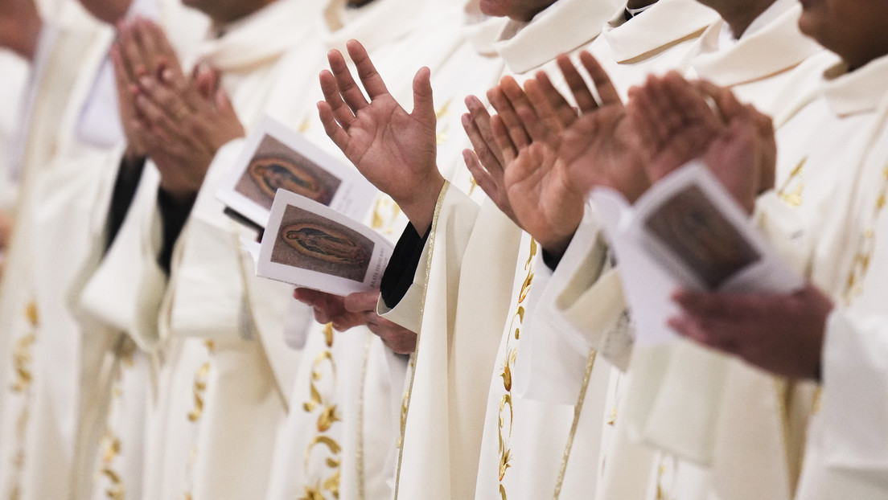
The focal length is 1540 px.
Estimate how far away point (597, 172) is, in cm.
166.8
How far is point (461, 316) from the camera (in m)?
2.16
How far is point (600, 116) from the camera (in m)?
1.70
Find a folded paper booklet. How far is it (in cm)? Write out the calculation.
Location: (686, 247)
Opposite edges: (605, 231), (800, 276)
Apparent size = √((800 - 605)² + (276 - 231)²) = 200 px
Real size ≈ 19.0 cm
Depth = focal length · real size / apparent size = 1540 · 19.0 / 200 = 146.3 cm
